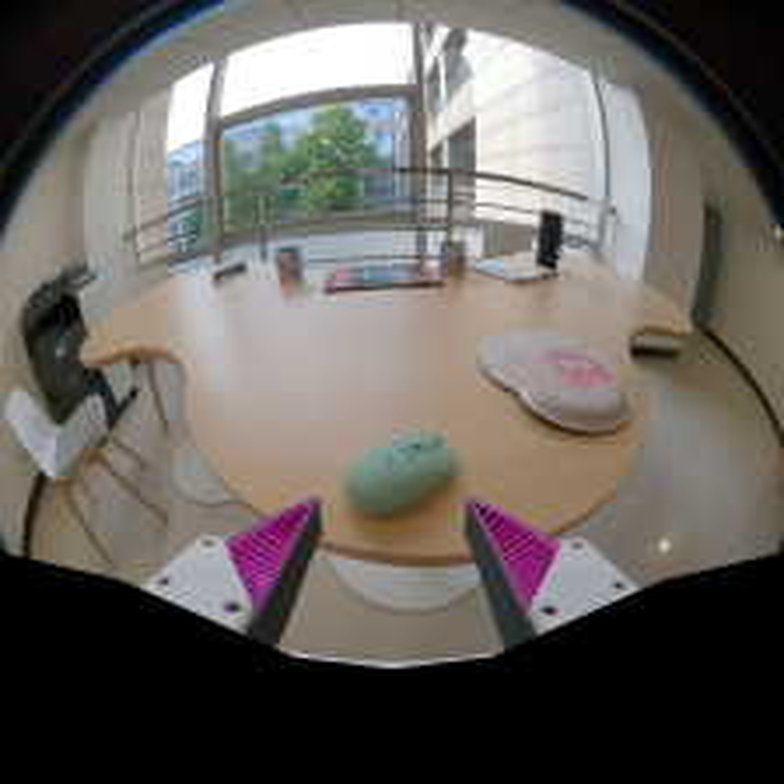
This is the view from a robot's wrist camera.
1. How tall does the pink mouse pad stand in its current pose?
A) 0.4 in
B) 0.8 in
B
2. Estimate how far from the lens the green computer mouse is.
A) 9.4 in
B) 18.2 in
A
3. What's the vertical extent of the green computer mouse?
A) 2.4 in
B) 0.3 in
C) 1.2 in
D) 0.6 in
C
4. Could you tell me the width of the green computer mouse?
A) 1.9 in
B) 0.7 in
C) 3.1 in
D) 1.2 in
A
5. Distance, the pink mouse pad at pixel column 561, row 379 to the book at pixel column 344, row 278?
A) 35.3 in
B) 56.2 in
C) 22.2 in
C
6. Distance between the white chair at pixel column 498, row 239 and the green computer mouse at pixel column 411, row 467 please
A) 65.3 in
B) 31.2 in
A
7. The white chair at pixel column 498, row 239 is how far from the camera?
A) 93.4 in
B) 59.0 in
B
